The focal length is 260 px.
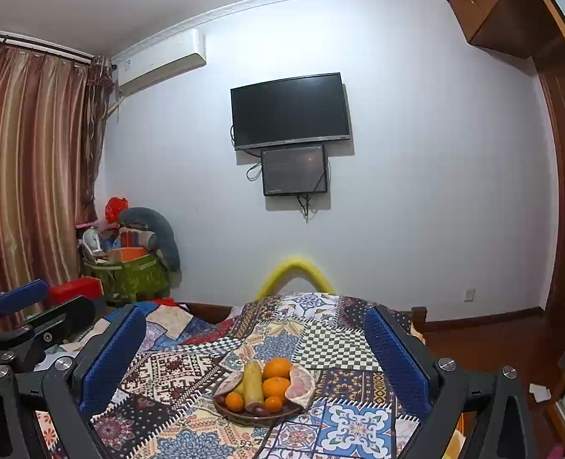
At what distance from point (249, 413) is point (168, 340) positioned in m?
0.742

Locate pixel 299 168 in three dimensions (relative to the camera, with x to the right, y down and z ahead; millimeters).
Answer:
(103, -363, 1537)

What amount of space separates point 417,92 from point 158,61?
6.231 feet

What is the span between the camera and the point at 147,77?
1.680 meters

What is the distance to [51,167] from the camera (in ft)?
4.378

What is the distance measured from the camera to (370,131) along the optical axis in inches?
58.13

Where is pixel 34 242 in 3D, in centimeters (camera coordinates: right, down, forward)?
(-174.7, 8.0, 123.5)

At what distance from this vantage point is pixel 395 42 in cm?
132.3

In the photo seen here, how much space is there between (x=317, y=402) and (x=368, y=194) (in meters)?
1.326

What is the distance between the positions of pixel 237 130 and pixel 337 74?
0.737m

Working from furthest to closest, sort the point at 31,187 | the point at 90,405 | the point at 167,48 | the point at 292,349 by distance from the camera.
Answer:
the point at 167,48
the point at 31,187
the point at 292,349
the point at 90,405

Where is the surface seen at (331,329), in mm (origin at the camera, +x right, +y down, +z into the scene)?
(147, 288, 717)

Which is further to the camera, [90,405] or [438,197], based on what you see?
[438,197]

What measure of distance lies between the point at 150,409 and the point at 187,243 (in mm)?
1588

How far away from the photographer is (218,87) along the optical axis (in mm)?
1646

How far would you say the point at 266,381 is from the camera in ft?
1.461

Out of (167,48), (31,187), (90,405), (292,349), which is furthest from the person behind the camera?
(167,48)

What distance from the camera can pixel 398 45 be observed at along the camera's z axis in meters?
1.321

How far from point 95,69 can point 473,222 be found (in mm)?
3264

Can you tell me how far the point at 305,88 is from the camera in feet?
4.780

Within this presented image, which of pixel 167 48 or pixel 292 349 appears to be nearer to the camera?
pixel 292 349

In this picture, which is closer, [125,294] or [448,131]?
[448,131]

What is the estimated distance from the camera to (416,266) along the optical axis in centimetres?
152.8
